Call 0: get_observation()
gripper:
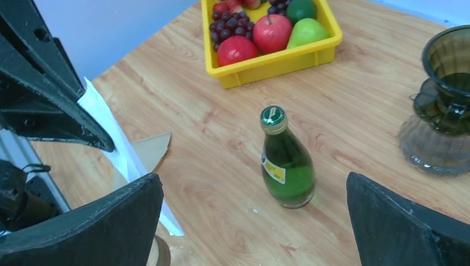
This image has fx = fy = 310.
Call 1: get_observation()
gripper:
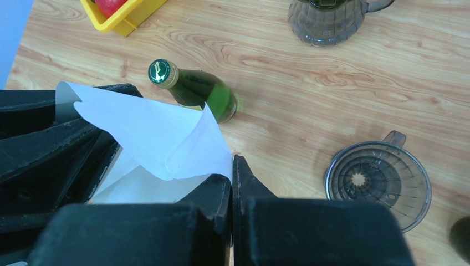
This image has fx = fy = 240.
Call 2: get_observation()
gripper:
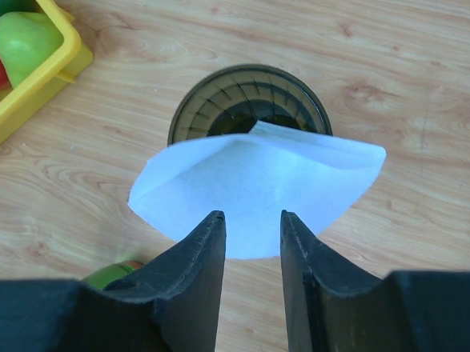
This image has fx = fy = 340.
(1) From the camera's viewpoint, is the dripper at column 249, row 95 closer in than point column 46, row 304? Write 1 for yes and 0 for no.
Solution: 0
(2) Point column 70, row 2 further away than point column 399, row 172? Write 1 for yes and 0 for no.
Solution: 1
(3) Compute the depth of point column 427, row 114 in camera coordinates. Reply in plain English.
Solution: Seen from the camera, point column 427, row 114 lies at a depth of 0.355 meters.
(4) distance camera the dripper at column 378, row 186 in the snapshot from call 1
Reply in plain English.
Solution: Looking through the camera, the dripper at column 378, row 186 in the snapshot from call 1 is about 0.313 meters away.
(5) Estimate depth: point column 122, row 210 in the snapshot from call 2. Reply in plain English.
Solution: From the lens, point column 122, row 210 in the snapshot from call 2 is about 0.417 meters away.
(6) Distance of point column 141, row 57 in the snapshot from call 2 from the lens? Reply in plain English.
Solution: The distance from the camera to point column 141, row 57 in the snapshot from call 2 is 0.409 meters.
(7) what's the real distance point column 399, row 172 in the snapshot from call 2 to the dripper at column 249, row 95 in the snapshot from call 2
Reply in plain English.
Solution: A string stretched from point column 399, row 172 in the snapshot from call 2 to the dripper at column 249, row 95 in the snapshot from call 2 would measure 0.220 meters.
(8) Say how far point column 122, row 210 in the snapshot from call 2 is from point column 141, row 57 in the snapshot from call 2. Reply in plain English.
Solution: The segment joining point column 122, row 210 in the snapshot from call 2 and point column 141, row 57 in the snapshot from call 2 has a length of 0.182 meters.
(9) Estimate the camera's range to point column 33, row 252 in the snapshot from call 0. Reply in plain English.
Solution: The distance between the lens and point column 33, row 252 in the snapshot from call 0 is 0.066 meters.
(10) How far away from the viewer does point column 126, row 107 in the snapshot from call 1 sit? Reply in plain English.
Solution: From where the picture was taken, point column 126, row 107 in the snapshot from call 1 is about 0.123 meters away.
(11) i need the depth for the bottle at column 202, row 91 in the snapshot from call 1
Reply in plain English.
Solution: The camera is separated from the bottle at column 202, row 91 in the snapshot from call 1 by 0.287 meters.
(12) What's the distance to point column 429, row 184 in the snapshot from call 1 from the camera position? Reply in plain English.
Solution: From the lens, point column 429, row 184 in the snapshot from call 1 is about 0.250 meters away.
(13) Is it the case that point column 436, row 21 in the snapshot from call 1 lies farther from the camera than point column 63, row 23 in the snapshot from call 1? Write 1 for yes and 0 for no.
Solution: 0
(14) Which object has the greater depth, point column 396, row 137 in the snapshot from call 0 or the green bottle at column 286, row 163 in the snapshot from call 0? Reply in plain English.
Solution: Of point column 396, row 137 in the snapshot from call 0 and the green bottle at column 286, row 163 in the snapshot from call 0, the one farther from the camera is point column 396, row 137 in the snapshot from call 0.
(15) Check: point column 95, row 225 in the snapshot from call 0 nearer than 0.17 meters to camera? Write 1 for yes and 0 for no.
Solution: 1
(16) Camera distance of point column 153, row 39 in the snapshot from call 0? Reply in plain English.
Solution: The distance between the camera and point column 153, row 39 in the snapshot from call 0 comes out to 0.782 meters.
